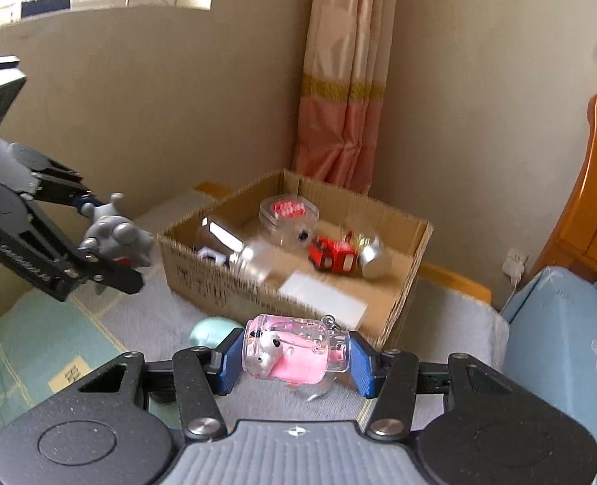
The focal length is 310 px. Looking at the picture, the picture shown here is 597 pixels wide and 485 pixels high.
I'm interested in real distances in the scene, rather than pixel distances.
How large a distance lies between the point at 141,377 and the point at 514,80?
115.3 cm

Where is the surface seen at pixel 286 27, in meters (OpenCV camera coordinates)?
(-0.030, -0.569, 0.679)

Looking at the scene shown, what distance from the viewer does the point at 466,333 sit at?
345 mm

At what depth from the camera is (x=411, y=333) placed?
0.340m

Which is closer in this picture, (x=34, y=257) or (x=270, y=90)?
(x=34, y=257)

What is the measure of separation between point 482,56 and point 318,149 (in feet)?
2.163

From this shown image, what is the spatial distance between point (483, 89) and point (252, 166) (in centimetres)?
79.9

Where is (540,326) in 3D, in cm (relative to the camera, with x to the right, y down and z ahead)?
(64.8, 21.0, 62.2)

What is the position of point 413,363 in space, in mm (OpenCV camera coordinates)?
(34, 36, 83)

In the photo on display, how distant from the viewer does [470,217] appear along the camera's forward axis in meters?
1.027

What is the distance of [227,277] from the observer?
0.922ft

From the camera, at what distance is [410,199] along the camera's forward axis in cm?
112.8

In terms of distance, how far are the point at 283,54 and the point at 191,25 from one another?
1.079 feet

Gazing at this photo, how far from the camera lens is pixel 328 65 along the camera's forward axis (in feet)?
2.347

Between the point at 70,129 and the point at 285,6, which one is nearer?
the point at 70,129

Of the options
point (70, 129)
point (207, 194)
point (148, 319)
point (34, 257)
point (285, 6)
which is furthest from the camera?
point (285, 6)

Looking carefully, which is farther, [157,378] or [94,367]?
[94,367]

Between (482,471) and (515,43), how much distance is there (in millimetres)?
1158

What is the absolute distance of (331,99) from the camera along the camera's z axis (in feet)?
2.510

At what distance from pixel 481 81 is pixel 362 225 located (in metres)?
0.798

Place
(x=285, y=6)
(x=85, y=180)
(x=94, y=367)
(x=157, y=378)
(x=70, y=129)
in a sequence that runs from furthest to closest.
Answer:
1. (x=285, y=6)
2. (x=85, y=180)
3. (x=70, y=129)
4. (x=94, y=367)
5. (x=157, y=378)

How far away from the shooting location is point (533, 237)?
91.1 centimetres

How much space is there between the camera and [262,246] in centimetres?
33.5
